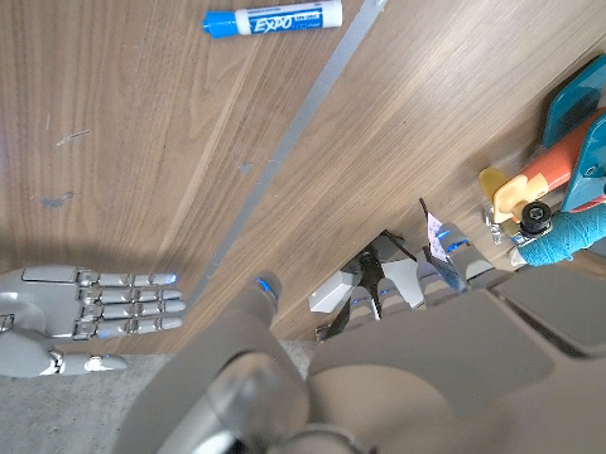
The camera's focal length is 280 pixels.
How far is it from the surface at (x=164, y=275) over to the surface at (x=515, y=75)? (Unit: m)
0.575 meters
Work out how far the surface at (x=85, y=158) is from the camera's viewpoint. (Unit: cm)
34.8 centimeters
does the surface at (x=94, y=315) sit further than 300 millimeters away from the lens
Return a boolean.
true
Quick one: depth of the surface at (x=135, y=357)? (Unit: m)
0.770 meters
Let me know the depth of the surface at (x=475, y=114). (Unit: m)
0.371 meters
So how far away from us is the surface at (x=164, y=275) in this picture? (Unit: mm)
484 millimeters
